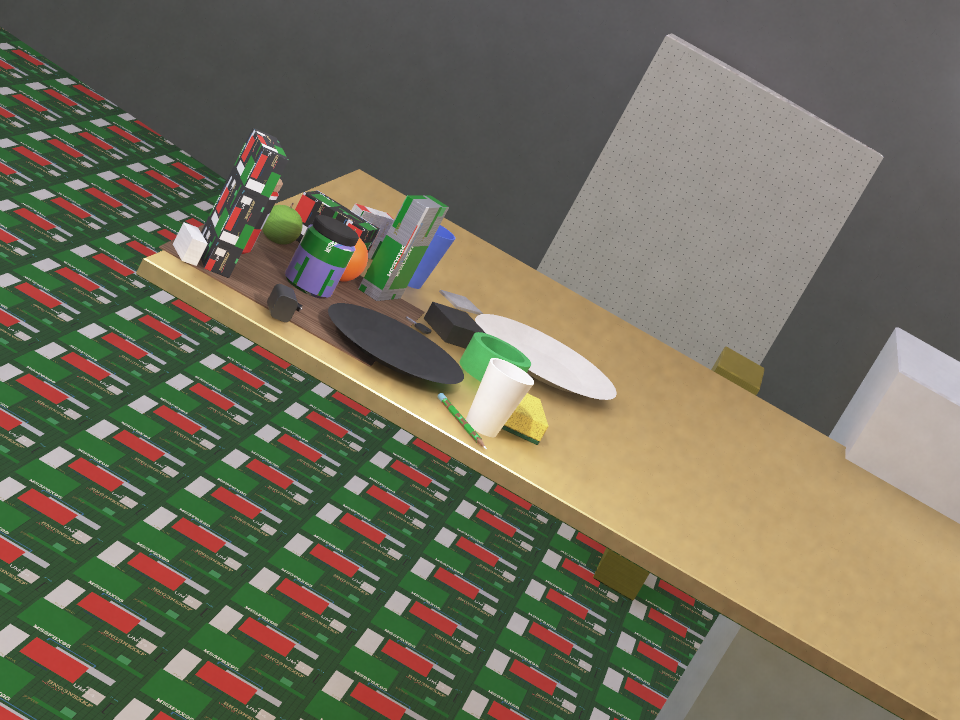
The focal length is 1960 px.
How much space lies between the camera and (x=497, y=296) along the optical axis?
349.3cm

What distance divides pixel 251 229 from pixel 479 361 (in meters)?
0.42

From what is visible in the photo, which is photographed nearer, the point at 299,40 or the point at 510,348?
the point at 510,348

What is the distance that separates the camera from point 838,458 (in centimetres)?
366.7

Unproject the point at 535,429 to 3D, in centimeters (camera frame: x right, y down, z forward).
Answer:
(8.0, 10.0, 282.1)

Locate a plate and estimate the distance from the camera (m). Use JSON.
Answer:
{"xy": [395, 344], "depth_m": 2.907}

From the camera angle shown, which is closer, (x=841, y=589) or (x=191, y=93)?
(x=841, y=589)

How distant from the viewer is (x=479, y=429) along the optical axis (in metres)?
2.75

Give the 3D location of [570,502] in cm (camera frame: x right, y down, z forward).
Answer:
(12.3, 19.4, 267.5)

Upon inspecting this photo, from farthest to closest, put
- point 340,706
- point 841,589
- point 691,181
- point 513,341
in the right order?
point 691,181
point 340,706
point 513,341
point 841,589

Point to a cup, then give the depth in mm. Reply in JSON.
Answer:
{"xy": [498, 396], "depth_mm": 2728}

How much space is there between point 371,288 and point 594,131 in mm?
3269

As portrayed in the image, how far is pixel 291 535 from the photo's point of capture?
4381 mm

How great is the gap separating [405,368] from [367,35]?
3.90m

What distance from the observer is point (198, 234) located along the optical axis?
110.00 inches

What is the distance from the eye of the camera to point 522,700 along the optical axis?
165.52 inches

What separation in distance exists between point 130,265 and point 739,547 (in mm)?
3003

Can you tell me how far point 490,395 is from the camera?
107.54 inches

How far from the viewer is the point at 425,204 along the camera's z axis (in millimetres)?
3047
